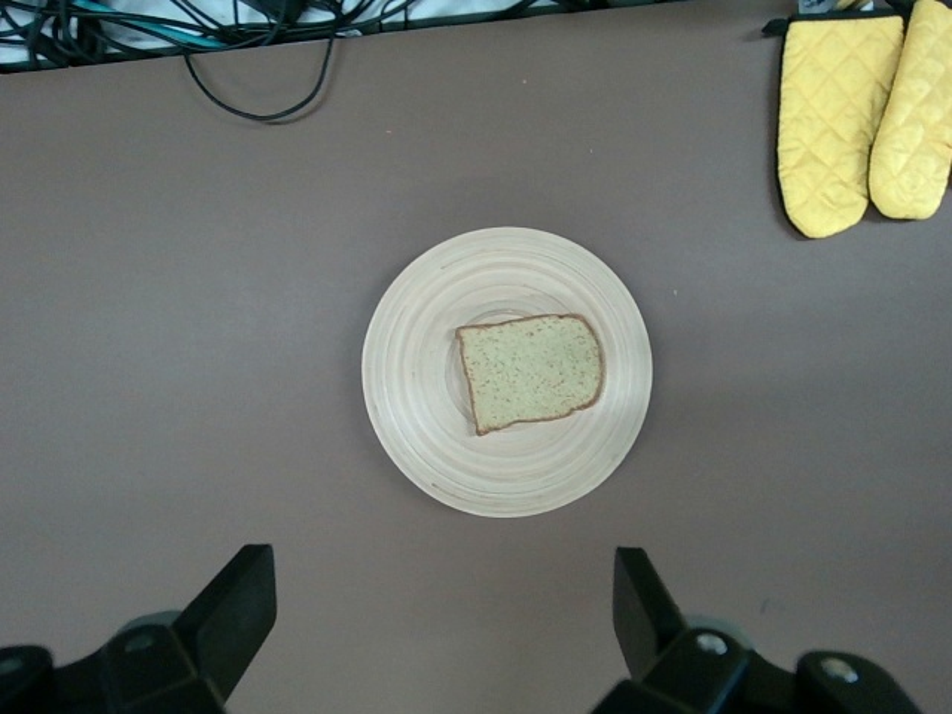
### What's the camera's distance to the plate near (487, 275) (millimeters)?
roughly 609 mm

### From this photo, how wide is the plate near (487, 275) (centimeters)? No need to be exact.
roughly 30 cm

